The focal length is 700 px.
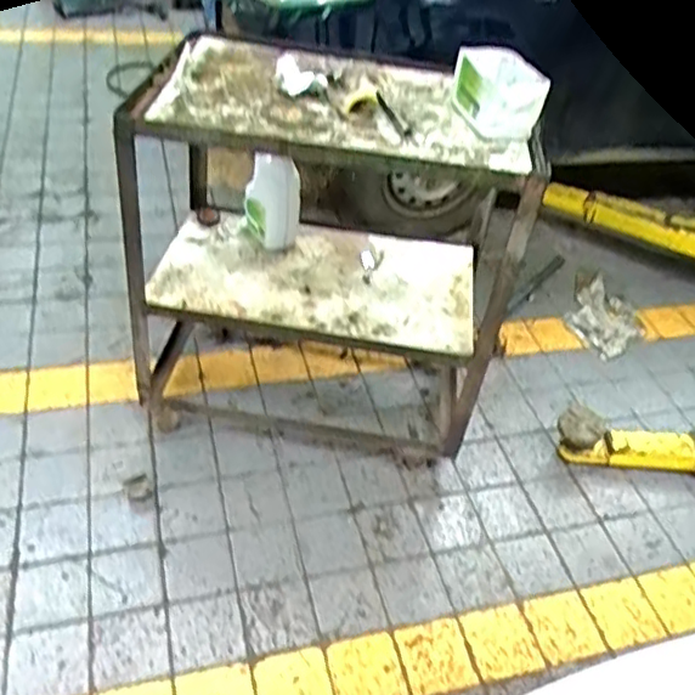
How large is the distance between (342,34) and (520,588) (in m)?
1.760

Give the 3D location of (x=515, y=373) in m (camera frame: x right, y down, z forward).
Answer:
(0.518, 0.080, 2.167)

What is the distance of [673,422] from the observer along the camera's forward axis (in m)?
2.167

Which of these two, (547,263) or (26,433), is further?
(547,263)

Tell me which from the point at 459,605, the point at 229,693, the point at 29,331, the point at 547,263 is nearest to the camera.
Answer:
the point at 229,693

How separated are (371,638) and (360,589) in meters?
0.112

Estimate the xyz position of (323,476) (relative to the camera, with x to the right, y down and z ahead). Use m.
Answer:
(-0.061, 0.332, 1.807)

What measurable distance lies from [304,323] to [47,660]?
0.876m

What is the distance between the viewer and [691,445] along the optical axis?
1.918 m

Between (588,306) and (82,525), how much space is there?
1752 mm

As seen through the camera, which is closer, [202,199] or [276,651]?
[276,651]

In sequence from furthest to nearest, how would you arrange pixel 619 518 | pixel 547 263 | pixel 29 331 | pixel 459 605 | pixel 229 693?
pixel 547 263
pixel 29 331
pixel 619 518
pixel 459 605
pixel 229 693

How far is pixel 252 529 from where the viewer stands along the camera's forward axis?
5.501 ft

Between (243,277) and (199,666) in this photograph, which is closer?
(199,666)

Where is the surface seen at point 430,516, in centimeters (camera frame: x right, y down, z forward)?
(20.8, 42.3, 175.7)

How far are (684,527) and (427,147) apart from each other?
1209mm

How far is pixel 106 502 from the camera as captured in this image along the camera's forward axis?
1692mm

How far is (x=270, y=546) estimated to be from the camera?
1.652 m

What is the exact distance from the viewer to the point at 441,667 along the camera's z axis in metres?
1.483

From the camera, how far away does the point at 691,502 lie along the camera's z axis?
188.4cm

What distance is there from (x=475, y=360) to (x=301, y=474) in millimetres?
548

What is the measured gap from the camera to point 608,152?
2.546 metres

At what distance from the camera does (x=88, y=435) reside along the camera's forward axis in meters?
1.861
